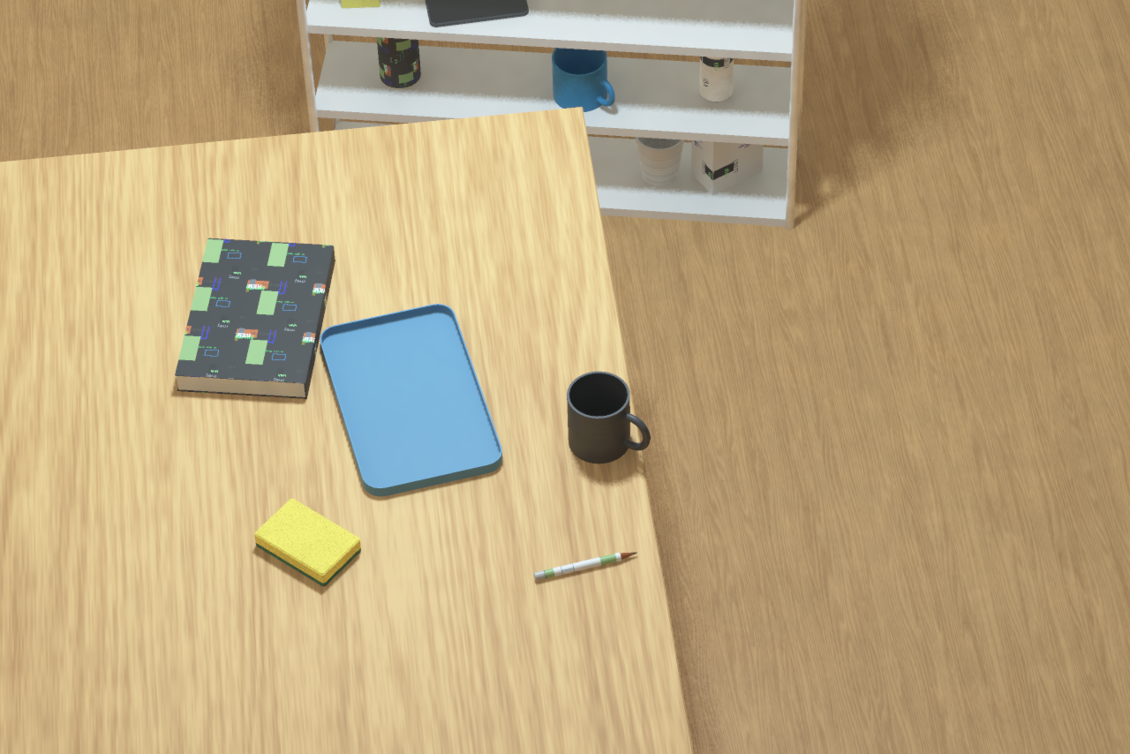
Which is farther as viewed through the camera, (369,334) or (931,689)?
(931,689)

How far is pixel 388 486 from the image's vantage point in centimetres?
416.2

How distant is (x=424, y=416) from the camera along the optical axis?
4.257 meters

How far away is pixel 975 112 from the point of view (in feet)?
18.200

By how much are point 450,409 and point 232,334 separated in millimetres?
307

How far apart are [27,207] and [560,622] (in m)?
1.026

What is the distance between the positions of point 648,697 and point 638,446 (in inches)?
14.56

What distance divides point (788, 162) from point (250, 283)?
118.7cm

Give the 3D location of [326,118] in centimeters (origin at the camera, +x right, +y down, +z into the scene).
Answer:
(-40.0, -43.2, 557.2)

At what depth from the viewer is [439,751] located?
390.7 cm

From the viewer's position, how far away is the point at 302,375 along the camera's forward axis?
4272 mm

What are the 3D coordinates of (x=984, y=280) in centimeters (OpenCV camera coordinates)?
(66.7, -15.4, 528.8)

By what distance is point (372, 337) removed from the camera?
171.31 inches

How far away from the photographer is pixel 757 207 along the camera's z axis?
17.665 feet

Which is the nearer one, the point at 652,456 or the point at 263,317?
the point at 263,317

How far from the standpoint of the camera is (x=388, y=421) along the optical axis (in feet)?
13.951

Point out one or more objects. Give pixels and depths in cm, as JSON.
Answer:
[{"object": "book", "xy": [256, 319], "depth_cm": 434.1}, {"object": "tray", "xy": [410, 400], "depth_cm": 427.6}]
